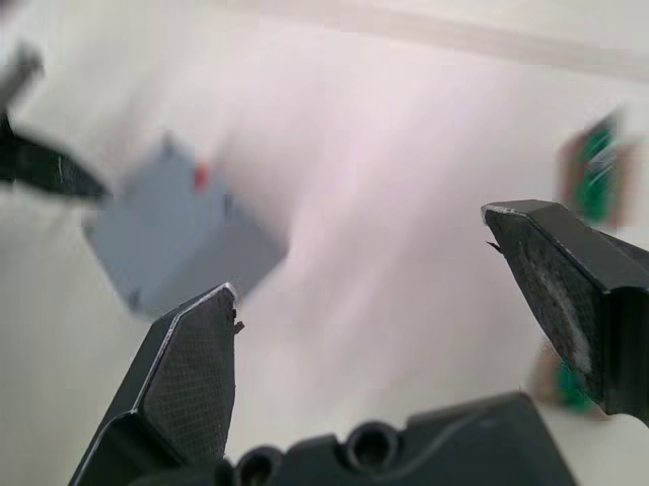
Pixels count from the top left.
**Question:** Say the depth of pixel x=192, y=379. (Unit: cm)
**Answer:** Around 7.6 centimetres.

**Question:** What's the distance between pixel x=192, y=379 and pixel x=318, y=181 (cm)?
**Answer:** Around 14.0 centimetres.

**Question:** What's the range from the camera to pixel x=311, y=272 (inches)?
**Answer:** Around 7.1 inches.

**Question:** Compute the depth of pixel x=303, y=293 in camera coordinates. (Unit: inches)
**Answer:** Around 7.0 inches.

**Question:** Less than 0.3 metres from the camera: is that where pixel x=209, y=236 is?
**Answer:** Yes.

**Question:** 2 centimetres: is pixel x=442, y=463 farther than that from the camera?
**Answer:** Yes.

